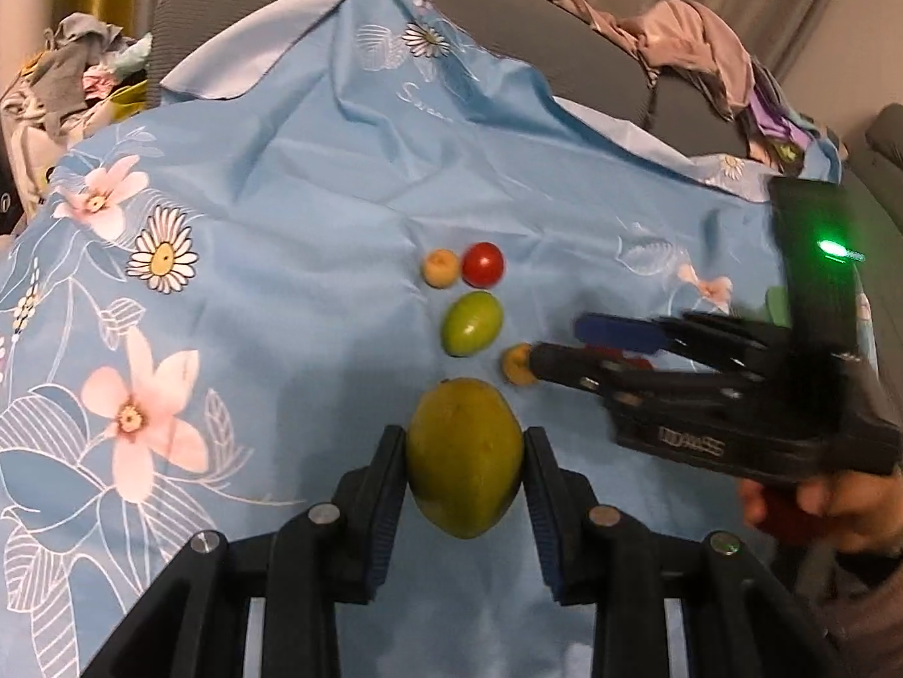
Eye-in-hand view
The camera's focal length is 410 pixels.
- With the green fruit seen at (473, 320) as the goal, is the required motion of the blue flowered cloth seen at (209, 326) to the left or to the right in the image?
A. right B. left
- A. right
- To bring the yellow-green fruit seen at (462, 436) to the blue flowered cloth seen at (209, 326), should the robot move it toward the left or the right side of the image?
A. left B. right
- A. left
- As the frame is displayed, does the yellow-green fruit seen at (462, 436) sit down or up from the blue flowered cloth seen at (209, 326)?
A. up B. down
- B. down
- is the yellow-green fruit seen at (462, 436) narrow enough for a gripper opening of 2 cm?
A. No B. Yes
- A. No
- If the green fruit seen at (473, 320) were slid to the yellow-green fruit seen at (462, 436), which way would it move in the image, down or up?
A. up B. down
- B. down
